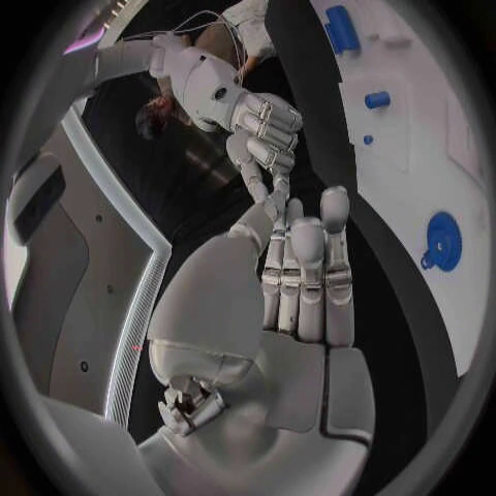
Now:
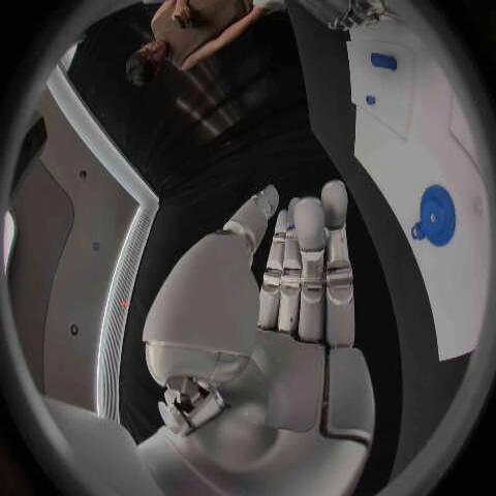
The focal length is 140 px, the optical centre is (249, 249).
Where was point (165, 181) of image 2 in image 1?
[178, 229]
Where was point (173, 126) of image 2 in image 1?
[183, 177]
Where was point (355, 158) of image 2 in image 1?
[359, 195]
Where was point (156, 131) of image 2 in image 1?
[168, 182]
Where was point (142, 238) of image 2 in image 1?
[155, 283]
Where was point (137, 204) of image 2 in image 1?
[151, 250]
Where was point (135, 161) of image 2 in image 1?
[149, 209]
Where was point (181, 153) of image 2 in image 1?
[192, 202]
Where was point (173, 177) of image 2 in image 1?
[185, 225]
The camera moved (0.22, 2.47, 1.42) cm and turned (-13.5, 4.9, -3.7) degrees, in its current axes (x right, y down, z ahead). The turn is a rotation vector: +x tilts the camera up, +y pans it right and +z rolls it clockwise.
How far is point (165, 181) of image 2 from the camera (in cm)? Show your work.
In image 1: (178, 229)
Lens distortion: too large to triangulate
Depth by eye ≈ 143.7 cm
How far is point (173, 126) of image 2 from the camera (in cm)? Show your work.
In image 1: (183, 177)
Lens distortion: too large to triangulate
Depth by eye ≈ 94.5 cm
